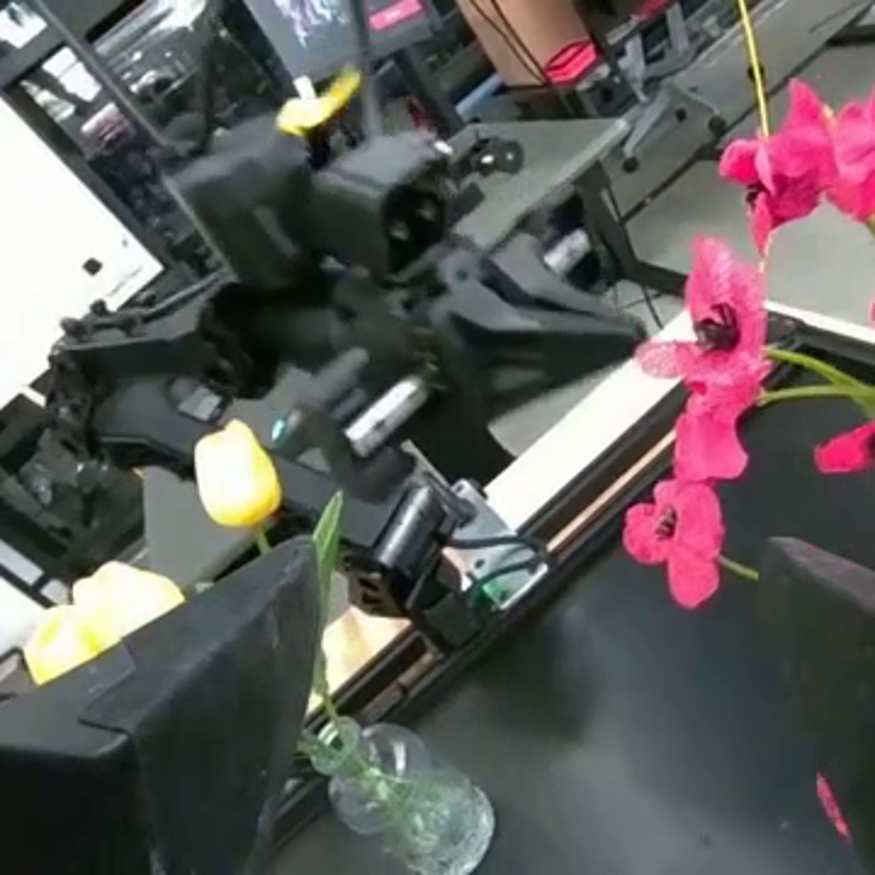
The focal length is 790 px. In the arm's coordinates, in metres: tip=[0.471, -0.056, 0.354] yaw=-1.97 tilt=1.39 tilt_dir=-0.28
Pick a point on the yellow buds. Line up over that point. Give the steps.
Yellow buds: at (239, 477)
Going straight down, the gripper lands: below the picture
Gap right in the picture ≈ -0.177 m
Gap up in the picture ≈ 0.209 m
Picture right, in the arm's axes = (cos(yaw), sin(yaw)) = (cos(-1.97), sin(-1.97)) = (-0.389, -0.921)
Picture up, in the arm's axes = (-sin(yaw), cos(yaw)) = (0.921, -0.389)
Move = gap right · picture right + gap up · picture up = -0.177 · (-0.389, -0.921) + 0.209 · (0.921, -0.389) = (0.261, 0.082) m
Target = tip + move = (0.471, -0.056) + (0.261, 0.082) = (0.732, 0.026) m
Length of the move = √(0.261² + 0.082²) = 0.274 m
Lined up before moving (within 0.02 m)? 0.274 ≥ 0.02, so no
